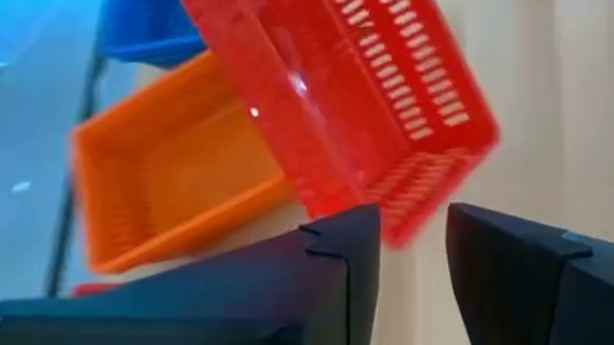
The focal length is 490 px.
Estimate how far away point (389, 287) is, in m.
0.467
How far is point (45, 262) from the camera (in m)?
1.931
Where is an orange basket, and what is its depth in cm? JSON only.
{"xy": [178, 172], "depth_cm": 38.2}
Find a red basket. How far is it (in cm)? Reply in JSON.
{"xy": [314, 14], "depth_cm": 27.7}
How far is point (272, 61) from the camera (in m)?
0.198
